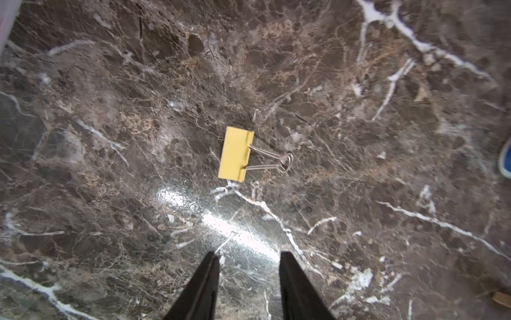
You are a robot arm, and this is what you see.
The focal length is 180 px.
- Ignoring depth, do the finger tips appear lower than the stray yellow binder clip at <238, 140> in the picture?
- Yes.
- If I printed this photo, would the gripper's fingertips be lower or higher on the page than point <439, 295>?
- The gripper's fingertips are higher in the photo.
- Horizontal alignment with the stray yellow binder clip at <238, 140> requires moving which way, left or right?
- Confirmed: left.
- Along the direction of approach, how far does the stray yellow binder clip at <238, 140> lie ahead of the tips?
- Around 10.3 cm to go.
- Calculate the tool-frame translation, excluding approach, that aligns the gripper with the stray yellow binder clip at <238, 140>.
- It's 1.1 cm to the left and 2.4 cm up in the gripper's frame.
